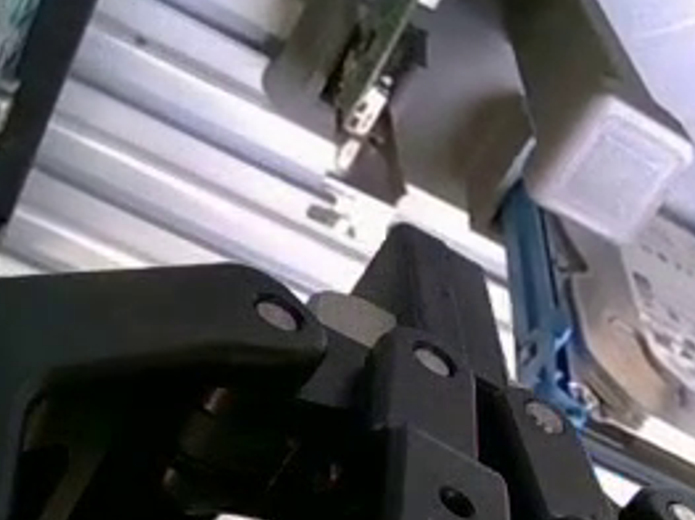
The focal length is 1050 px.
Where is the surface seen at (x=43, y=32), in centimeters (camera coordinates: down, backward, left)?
(-7.2, -34.2, 9.7)

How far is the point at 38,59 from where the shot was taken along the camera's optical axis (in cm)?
34.7

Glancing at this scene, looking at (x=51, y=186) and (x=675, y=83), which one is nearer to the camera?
(x=675, y=83)

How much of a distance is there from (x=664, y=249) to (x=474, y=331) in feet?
0.72

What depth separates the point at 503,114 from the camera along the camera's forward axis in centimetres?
36.5

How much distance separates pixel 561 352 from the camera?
0.26 meters

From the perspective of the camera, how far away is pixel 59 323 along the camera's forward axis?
0.09 meters

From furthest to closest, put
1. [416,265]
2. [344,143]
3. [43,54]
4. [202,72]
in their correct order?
[202,72] → [43,54] → [344,143] → [416,265]

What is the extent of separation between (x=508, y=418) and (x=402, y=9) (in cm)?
17.9

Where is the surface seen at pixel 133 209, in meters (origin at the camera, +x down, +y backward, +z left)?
(-0.018, -0.398, 0.080)

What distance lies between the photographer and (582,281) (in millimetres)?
289

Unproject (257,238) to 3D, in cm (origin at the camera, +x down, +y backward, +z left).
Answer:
(-0.8, -40.1, 3.4)

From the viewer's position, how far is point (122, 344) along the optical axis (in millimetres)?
94

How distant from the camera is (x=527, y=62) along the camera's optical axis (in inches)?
12.26

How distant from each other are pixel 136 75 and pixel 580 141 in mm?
196

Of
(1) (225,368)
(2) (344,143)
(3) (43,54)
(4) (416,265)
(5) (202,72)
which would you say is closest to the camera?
(1) (225,368)

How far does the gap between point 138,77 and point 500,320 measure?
0.541 ft

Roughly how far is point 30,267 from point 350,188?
0.20m

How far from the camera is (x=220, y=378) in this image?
103 millimetres

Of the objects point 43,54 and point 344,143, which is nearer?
point 344,143

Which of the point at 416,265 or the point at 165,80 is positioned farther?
the point at 165,80

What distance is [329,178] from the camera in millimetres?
256
